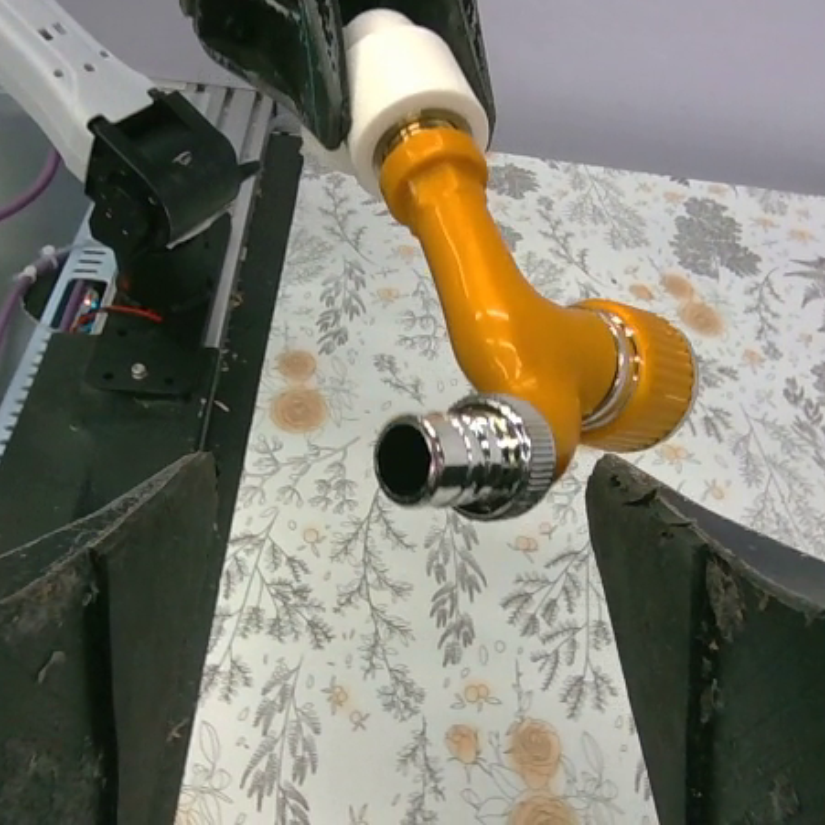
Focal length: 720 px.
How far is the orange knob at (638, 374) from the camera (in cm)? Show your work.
Physical span ≈ 3.5 cm
Opposite edges: (638, 310), (638, 449)
Span in pixels = 449 - 310 = 139 px
Distance = focal length · physical span / span in pixels = 720 · 3.5 / 139 = 18.1 cm
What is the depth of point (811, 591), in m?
0.079
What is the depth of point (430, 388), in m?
0.521
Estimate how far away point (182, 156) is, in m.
0.433
